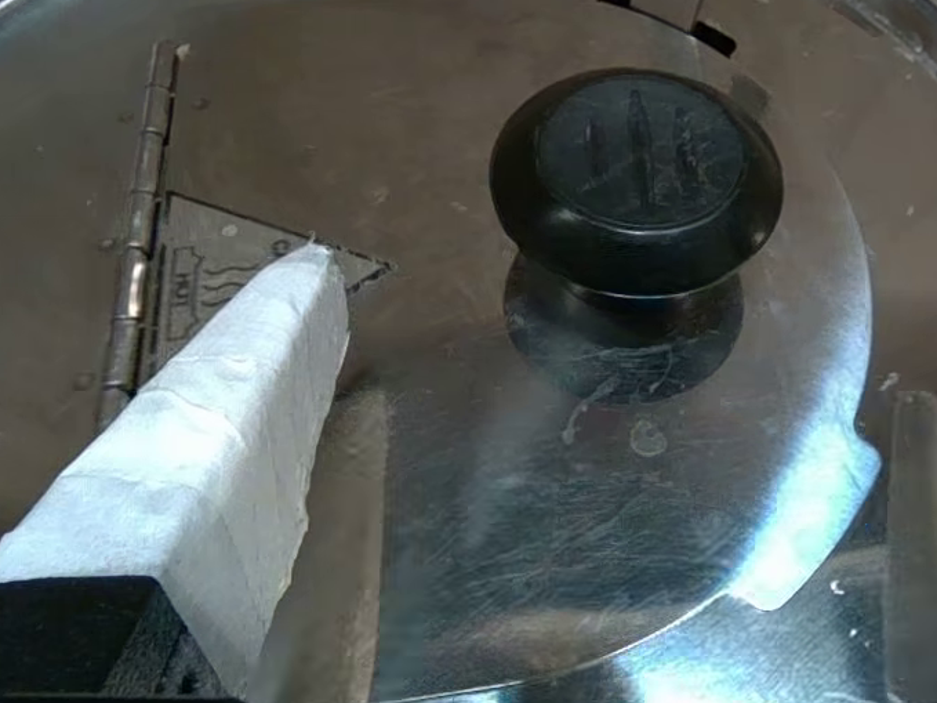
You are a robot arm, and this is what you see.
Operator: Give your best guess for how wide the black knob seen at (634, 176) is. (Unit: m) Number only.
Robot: 0.043
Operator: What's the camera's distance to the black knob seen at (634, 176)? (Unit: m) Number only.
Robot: 0.128
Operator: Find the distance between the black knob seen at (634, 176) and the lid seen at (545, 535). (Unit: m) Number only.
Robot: 0.052
